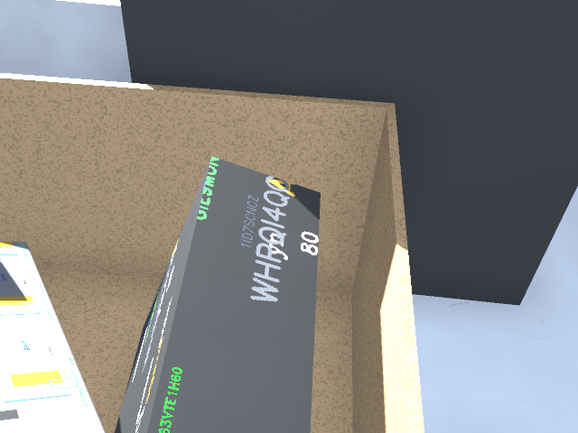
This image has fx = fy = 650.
How far into the scene is the surface at [512, 318], counting from the camera? Use a full sentence.
Answer:
From the lens, the surface at [512, 318] is about 47.7 cm away.
Which sits in front relative to the camera, the surface at [75, 391] or the surface at [116, 182]? Use a full sentence.
Answer:
In the depth comparison of the surface at [75, 391] and the surface at [116, 182], the closer one is the surface at [75, 391].
Would you say the surface at [517, 338] or the surface at [408, 281] is farther from the camera? Use a full sentence.
Answer:
Of the surface at [517, 338] and the surface at [408, 281], the one farther from the camera is the surface at [517, 338].
